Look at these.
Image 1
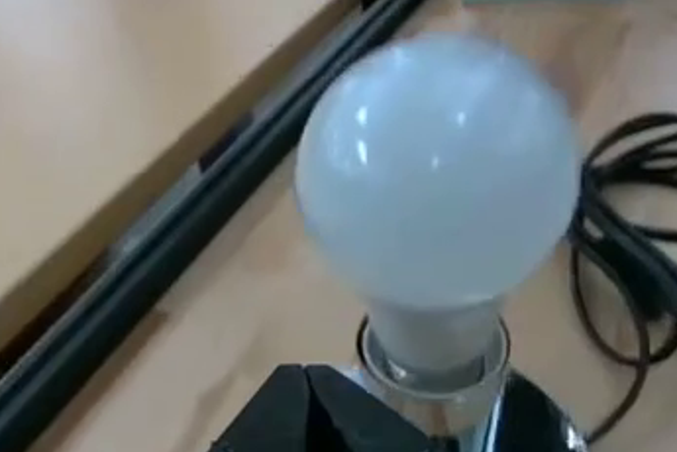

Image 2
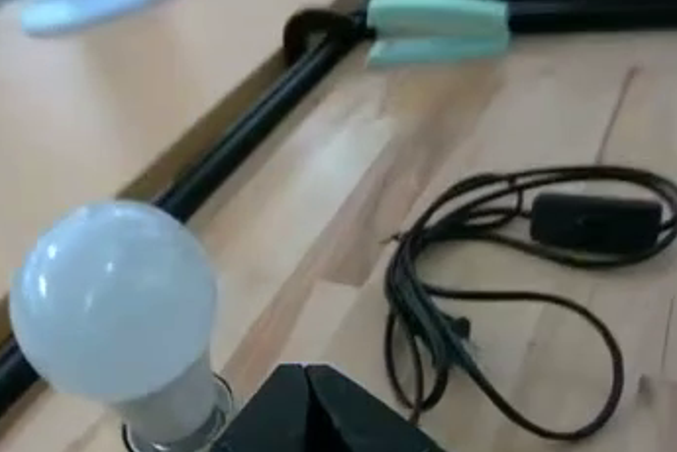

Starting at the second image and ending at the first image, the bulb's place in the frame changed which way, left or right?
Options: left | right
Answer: right
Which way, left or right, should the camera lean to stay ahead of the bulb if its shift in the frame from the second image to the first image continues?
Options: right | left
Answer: right
